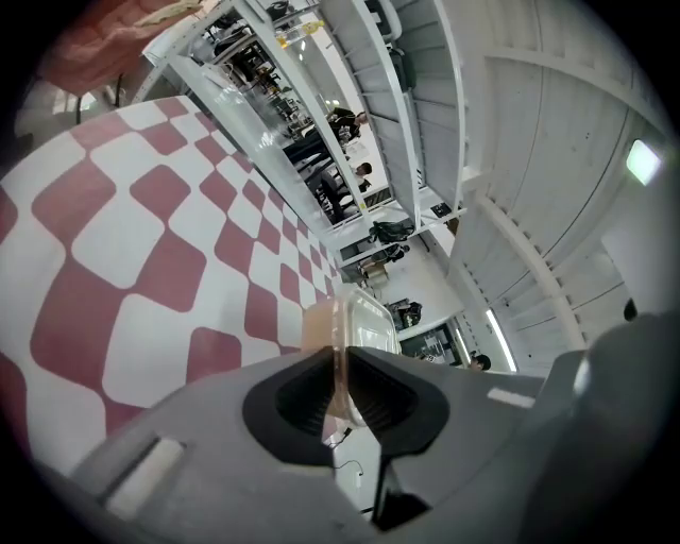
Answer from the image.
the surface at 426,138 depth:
120 cm
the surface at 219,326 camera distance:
16 cm
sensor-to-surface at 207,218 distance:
20 cm
